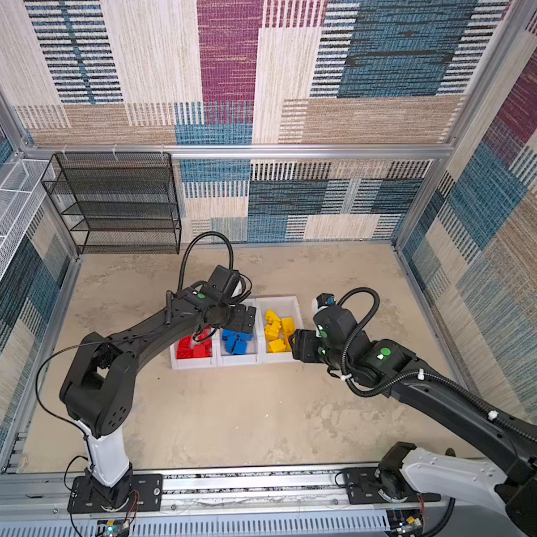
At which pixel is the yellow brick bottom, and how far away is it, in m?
(276, 346), 0.930 m
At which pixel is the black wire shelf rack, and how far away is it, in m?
(110, 203), 1.118 m
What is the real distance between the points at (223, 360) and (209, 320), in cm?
27.5
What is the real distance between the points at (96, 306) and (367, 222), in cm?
96.5
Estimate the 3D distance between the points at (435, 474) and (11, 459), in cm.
91.3
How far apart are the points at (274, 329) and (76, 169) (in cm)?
74.8
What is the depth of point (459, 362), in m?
0.97
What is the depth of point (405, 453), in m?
0.66
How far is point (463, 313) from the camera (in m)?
0.95
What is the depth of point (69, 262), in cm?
125.0
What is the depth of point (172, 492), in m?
0.76
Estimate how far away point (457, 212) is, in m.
0.96
